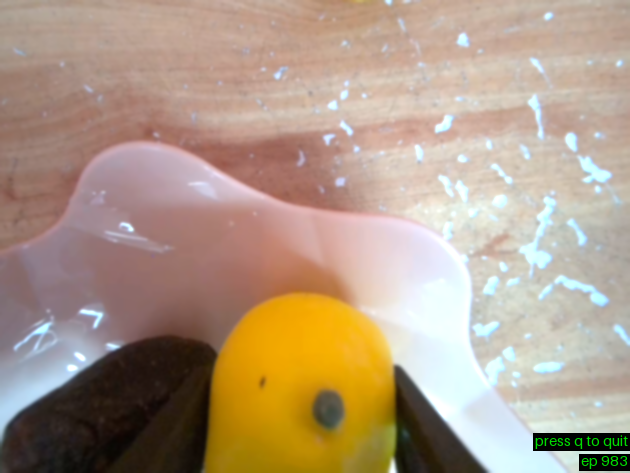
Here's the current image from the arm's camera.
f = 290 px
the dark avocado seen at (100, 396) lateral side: Left.
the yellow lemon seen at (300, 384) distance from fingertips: 28 mm.
